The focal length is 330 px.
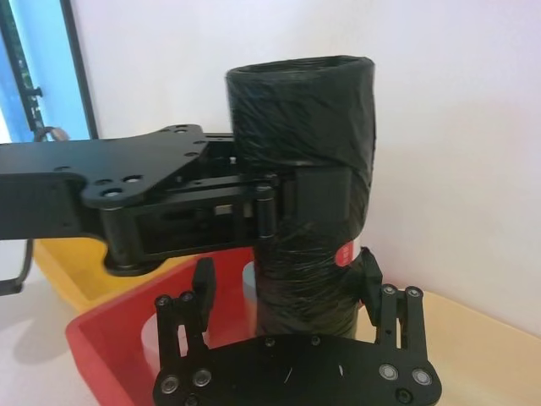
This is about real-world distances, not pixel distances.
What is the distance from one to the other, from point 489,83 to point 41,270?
442mm

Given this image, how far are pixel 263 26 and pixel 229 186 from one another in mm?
321

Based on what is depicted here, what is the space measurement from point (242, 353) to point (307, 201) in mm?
56

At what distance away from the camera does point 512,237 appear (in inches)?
10.06

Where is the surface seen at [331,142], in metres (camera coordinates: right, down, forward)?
(0.018, -0.018, 0.101)

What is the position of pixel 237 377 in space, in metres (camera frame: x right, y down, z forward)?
(-0.011, 0.055, 0.103)

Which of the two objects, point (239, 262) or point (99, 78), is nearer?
point (239, 262)

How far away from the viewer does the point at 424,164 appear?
0.943 ft

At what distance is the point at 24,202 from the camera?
9.6 cm

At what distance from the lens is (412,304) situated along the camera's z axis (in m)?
0.143

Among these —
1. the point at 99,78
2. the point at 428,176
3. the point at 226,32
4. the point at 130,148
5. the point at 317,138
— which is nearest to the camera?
the point at 317,138

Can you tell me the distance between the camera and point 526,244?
0.250 meters

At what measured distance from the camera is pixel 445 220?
29.0 cm

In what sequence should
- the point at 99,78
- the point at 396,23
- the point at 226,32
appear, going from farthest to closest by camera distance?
the point at 99,78
the point at 226,32
the point at 396,23

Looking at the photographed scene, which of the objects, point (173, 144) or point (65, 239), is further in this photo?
point (65, 239)

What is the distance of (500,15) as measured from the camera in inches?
8.59

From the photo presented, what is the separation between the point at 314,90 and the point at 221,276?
0.328 metres

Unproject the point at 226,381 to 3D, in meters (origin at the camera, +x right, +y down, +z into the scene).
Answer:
(-0.014, 0.056, 0.102)

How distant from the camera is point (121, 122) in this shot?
711 millimetres

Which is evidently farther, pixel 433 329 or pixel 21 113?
pixel 21 113

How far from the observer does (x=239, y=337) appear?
348 millimetres

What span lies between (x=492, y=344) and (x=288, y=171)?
0.279 metres

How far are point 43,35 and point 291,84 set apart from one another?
1.248 m
